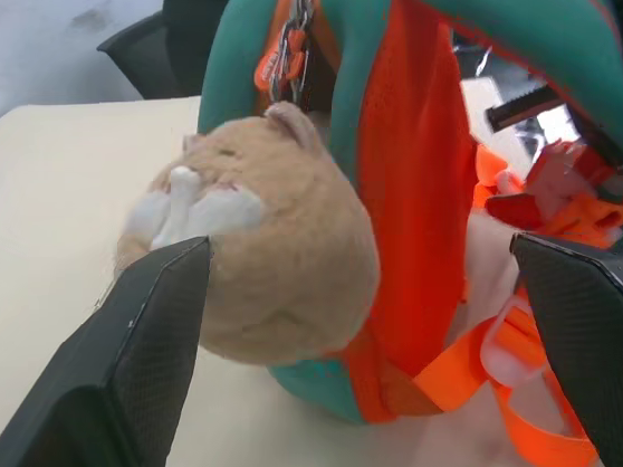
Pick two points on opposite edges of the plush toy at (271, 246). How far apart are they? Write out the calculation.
True span ≈ 6.9 cm
Endpoints: (175, 161), (361, 325)
Span in the image = √((361 - 175)² + (325 - 161)²) = 248 px
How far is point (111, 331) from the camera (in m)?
0.06
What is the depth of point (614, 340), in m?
0.07
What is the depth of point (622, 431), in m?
0.07
